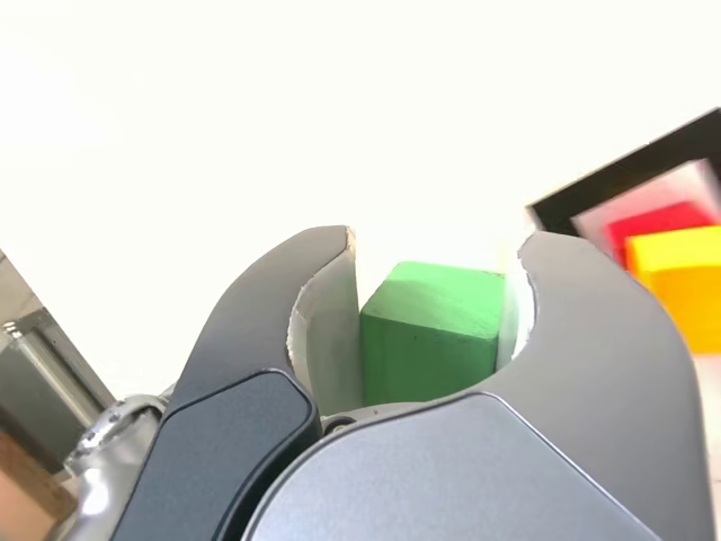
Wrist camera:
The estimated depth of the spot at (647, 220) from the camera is 23.2 cm.
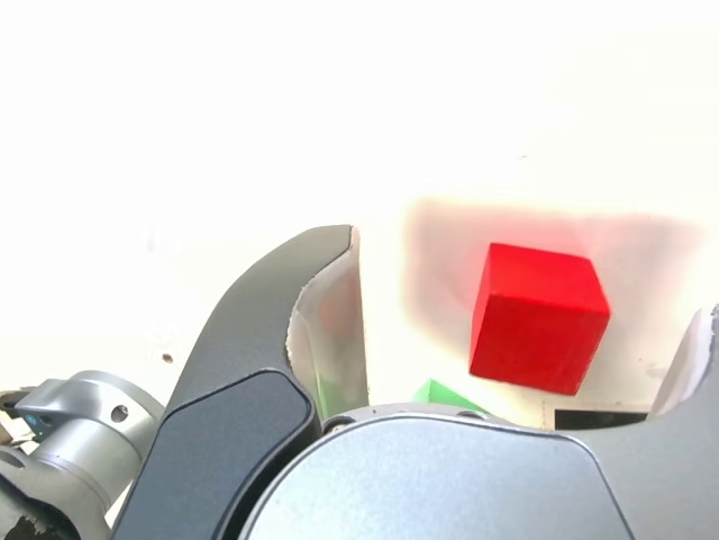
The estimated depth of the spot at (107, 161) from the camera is 21.9 cm.
